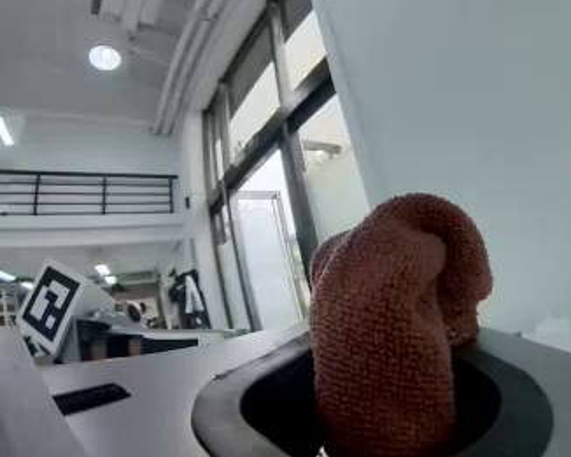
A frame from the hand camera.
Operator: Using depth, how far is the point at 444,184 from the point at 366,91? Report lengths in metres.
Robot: About 0.66 m.
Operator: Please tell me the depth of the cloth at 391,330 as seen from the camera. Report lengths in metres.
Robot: About 0.06 m.
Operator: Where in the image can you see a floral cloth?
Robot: I don't see any floral cloth in this image.
